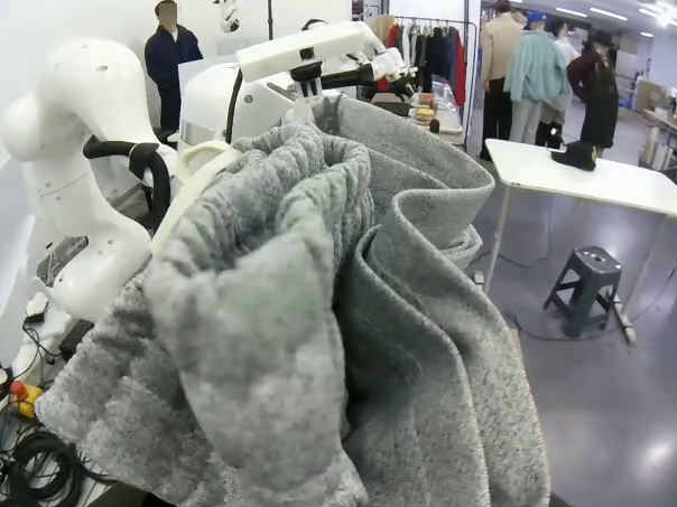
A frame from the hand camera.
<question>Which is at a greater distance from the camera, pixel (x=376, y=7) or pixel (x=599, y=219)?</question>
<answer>pixel (x=376, y=7)</answer>
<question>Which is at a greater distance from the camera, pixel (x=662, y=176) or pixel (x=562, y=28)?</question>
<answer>pixel (x=562, y=28)</answer>
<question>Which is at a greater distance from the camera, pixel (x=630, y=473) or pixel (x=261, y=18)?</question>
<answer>pixel (x=261, y=18)</answer>
